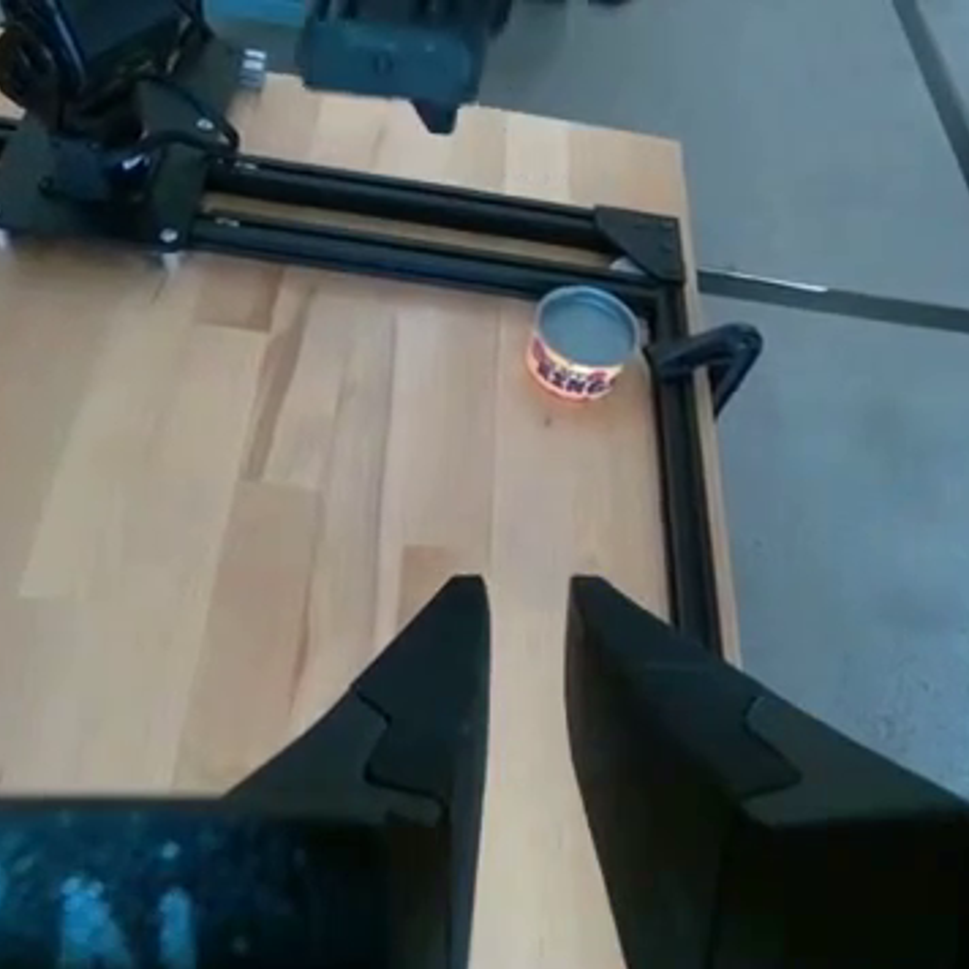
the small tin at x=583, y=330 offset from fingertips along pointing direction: 44 cm
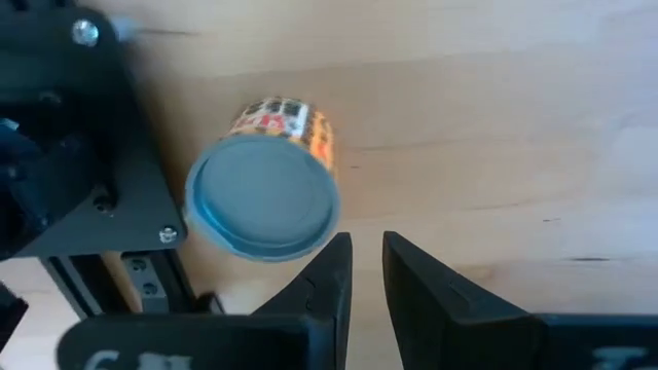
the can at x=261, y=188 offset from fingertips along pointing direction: 4 cm
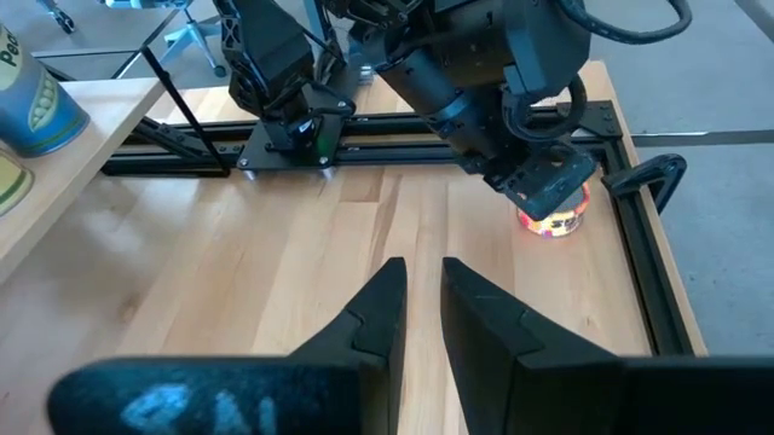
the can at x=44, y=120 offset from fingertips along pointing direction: 25 cm
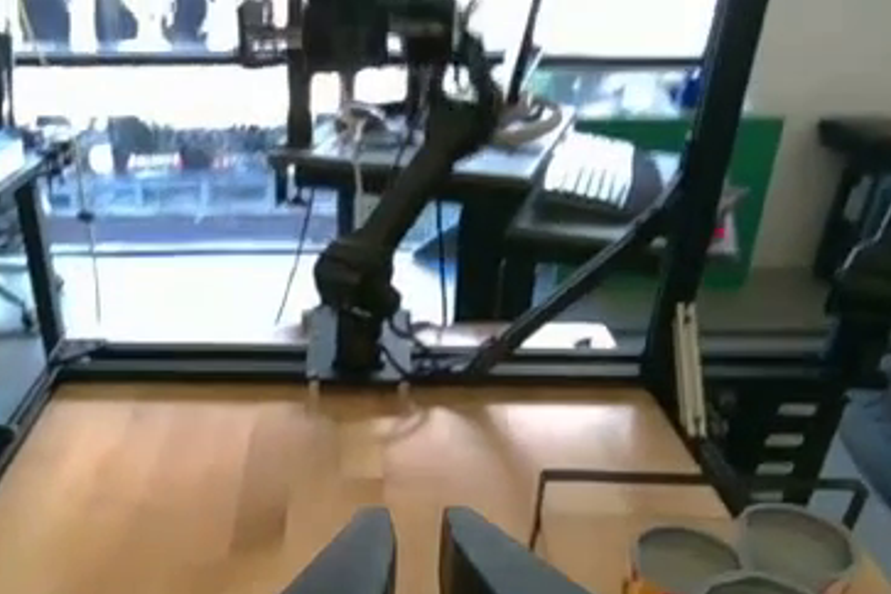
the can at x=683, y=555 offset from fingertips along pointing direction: 29 cm
